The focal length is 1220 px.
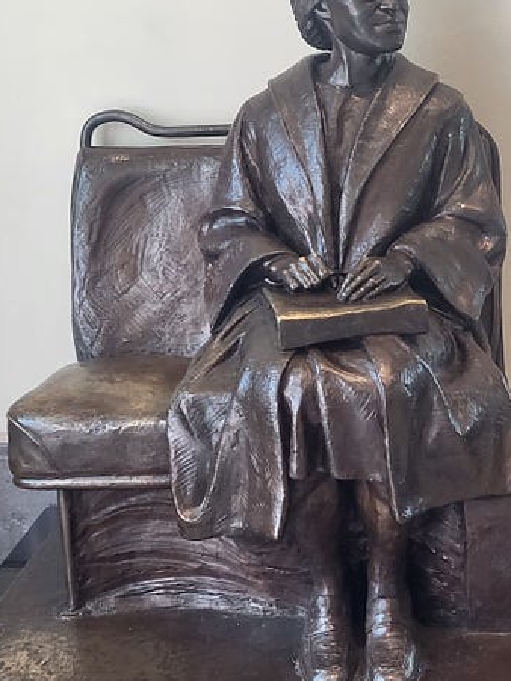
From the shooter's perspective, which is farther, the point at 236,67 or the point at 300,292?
the point at 236,67

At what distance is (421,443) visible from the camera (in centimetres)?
198

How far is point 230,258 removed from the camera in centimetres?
227

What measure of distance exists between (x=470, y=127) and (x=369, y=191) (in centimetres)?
24

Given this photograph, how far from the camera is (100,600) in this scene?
2.32 metres

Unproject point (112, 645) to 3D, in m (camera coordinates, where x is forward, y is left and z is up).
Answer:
(2.19, 0.25, -0.54)

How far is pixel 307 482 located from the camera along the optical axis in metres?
2.02

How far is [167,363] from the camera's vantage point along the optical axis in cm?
248

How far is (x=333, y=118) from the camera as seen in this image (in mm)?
2284

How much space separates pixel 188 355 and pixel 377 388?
30.3 inches

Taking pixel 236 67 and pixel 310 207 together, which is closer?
pixel 310 207

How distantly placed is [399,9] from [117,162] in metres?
0.73

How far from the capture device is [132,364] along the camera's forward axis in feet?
8.13

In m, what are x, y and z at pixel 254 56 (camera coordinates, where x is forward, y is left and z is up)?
(2.67, 0.00, 0.62)

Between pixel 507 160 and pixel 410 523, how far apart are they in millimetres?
940

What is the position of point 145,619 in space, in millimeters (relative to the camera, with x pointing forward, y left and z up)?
(2279, 202, -517)

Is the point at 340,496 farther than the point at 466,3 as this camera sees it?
No

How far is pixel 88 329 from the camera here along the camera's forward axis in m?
2.64

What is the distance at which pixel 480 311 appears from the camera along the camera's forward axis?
2176 millimetres

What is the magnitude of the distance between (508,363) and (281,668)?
3.26 ft

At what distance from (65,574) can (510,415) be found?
2.99 feet
